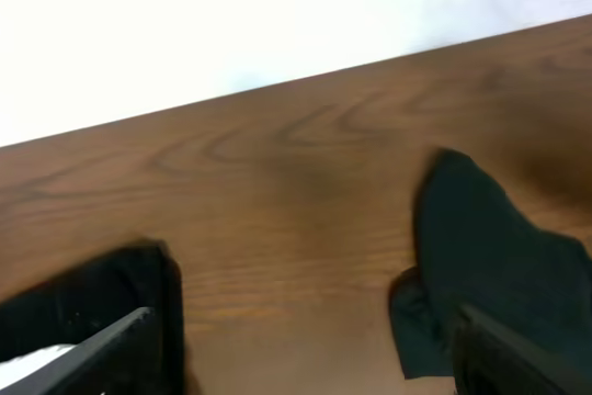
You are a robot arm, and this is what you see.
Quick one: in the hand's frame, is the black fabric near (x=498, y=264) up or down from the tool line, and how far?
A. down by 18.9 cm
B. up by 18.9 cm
A
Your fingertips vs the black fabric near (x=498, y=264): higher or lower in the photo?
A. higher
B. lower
B
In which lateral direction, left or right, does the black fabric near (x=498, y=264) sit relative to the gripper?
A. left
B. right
B
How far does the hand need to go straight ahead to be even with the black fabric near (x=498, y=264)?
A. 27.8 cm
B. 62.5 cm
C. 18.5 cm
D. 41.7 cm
A
